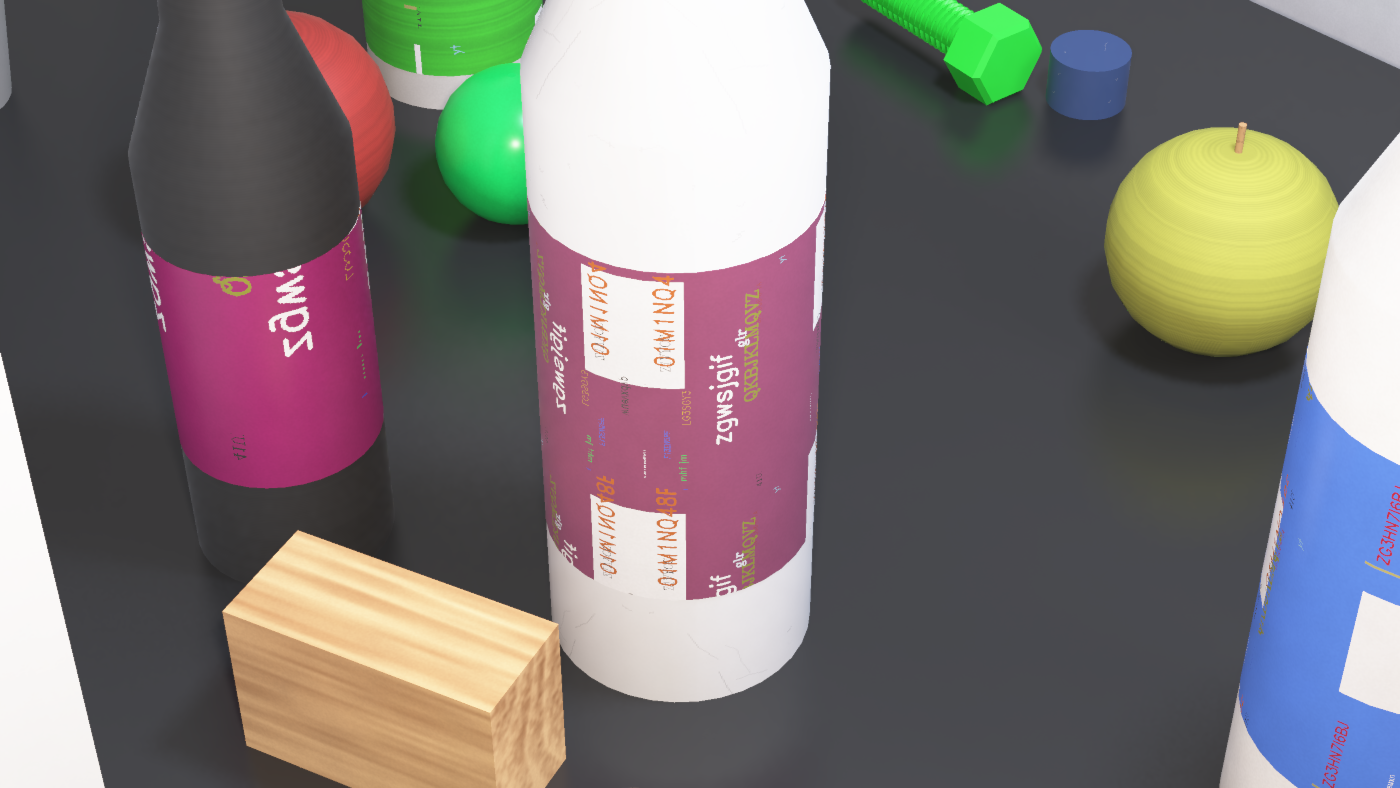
Give me the range from the camera to the cylinder at [1088, 74]. In centimetres, please. Round it. Tell me briefly.
=> I'd say 89 cm.
What distance separates point [1291, 673] from the camera, in centimetres? Round it. Tell me briefly.
=> The camera is 58 cm from point [1291, 673].
I'd like the distance from the camera to the block at [393, 675]. In centimetres, please. Round it. Tell me briefly.
=> 61 cm or so.
how far away is point [629, 590] from the camera in this shot
In centimetres, please. Round it. Tell me briefly.
=> I'd estimate 65 cm.
Depth reading at point [1172, 525], in centimetres? Round it. Tell me briefly.
=> The camera is 73 cm from point [1172, 525].
How far is point [149, 293] from me, looking through this camera, in centimetres? Round it. Tell me briefly.
=> 82 cm, roughly.
Which is nearest the camera out of point [677, 118] and point [291, 713]? Tell me briefly.
=> Point [677, 118], by the look of it.
What distance separates point [1355, 340] from the camera, in centimetres? Round it. Tell me briefly.
=> Its depth is about 52 cm.
